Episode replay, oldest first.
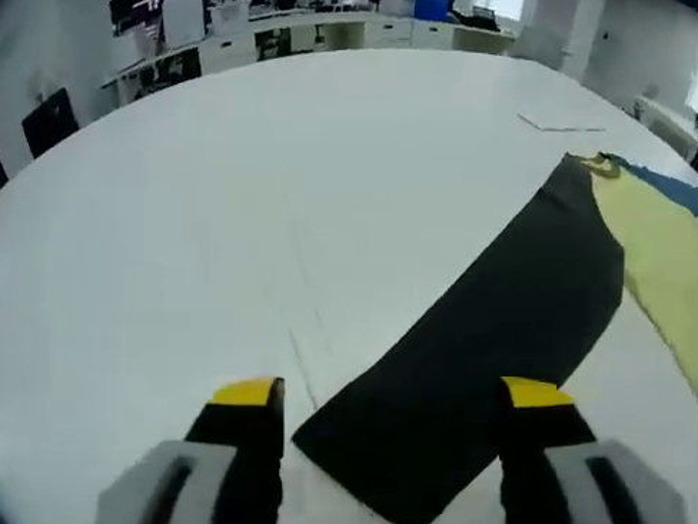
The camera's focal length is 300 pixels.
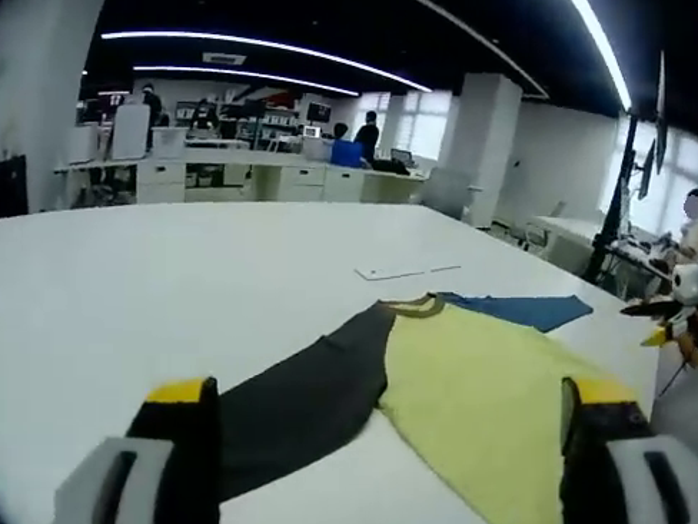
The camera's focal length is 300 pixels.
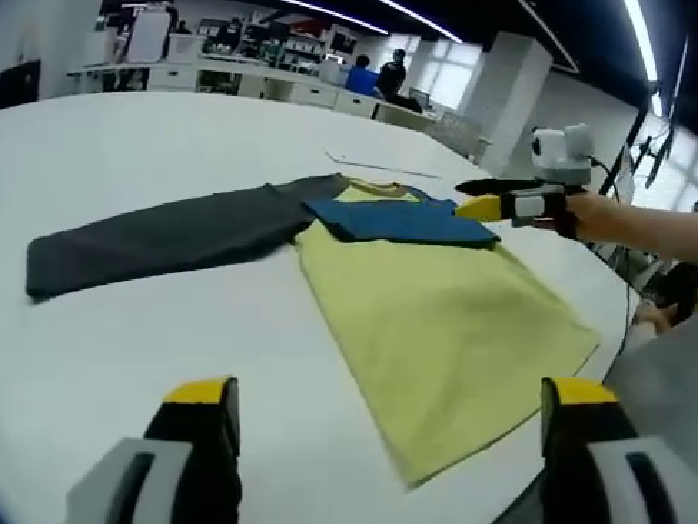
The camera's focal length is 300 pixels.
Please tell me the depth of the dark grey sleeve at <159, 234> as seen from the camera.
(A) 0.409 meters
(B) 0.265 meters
B
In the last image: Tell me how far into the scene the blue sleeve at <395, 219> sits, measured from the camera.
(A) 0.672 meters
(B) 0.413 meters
B
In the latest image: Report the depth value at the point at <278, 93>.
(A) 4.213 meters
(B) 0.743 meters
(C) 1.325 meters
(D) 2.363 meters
D
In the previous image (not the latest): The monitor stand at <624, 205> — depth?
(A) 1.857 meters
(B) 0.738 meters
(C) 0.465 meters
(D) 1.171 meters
B
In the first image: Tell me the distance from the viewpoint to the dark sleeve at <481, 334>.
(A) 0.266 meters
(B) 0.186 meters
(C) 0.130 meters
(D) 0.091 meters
B
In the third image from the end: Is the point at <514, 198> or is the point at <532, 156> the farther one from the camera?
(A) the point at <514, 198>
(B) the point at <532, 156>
B
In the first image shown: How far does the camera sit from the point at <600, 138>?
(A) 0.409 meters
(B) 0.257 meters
A
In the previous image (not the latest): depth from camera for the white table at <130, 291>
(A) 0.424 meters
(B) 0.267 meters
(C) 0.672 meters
A
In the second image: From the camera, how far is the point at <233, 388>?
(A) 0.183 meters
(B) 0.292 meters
B
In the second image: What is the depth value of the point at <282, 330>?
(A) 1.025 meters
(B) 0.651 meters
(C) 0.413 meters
C
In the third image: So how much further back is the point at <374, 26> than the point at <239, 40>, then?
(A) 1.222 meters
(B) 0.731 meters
B
